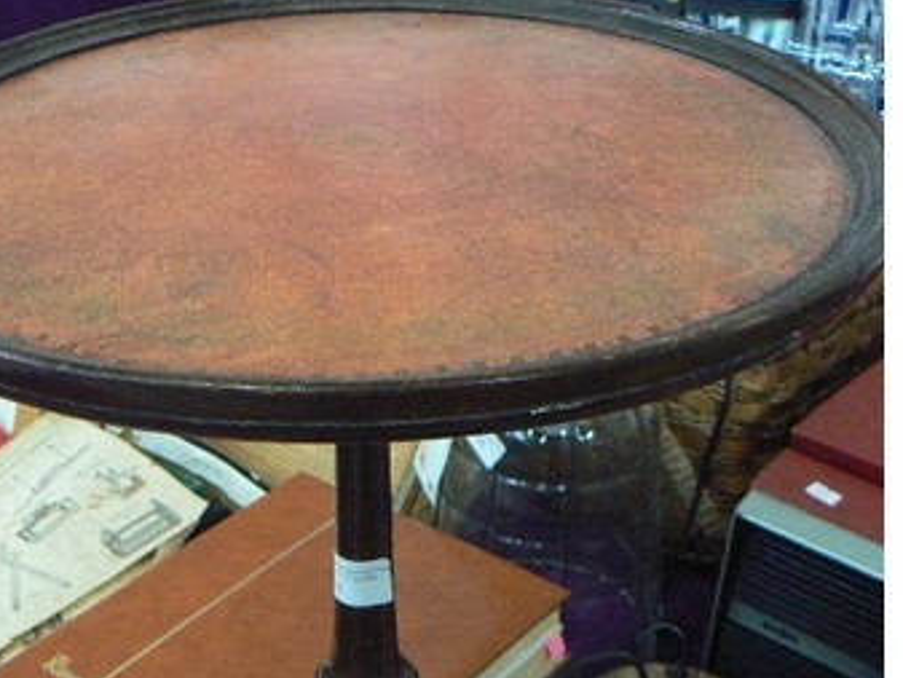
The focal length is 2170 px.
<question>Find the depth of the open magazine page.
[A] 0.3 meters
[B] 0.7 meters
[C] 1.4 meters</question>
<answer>C</answer>
